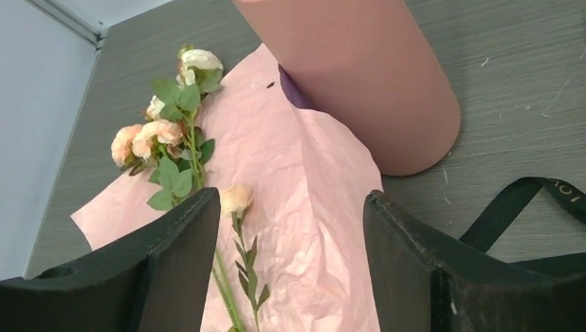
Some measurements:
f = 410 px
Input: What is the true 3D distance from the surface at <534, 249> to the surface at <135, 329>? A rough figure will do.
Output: around 37 centimetres
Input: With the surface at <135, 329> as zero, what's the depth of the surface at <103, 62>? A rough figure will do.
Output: around 81 centimetres
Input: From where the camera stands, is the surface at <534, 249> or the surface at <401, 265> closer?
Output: the surface at <401, 265>
